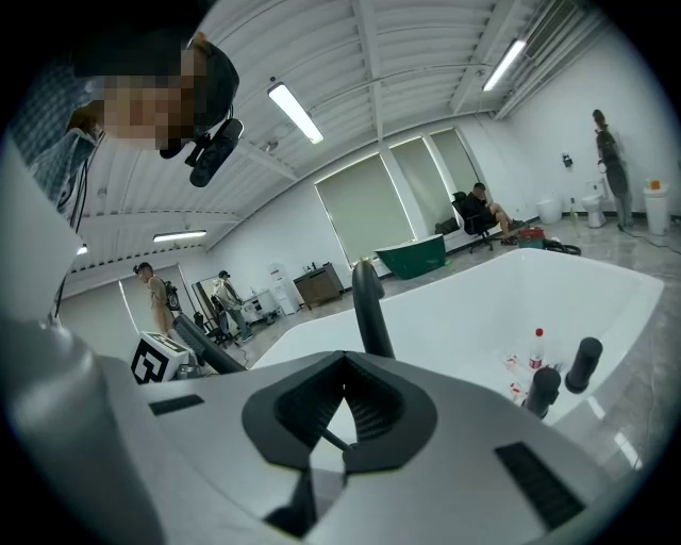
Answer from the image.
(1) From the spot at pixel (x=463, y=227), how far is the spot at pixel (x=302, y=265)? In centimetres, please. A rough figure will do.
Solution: 365 cm
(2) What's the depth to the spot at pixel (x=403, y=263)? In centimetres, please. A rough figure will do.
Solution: 266 cm
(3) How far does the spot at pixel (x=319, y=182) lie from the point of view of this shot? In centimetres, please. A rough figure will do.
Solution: 334 cm
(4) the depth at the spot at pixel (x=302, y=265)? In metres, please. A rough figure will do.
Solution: 3.74 m
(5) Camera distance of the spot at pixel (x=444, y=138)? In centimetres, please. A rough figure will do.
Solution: 252 cm
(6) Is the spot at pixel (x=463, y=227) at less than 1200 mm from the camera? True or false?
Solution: False
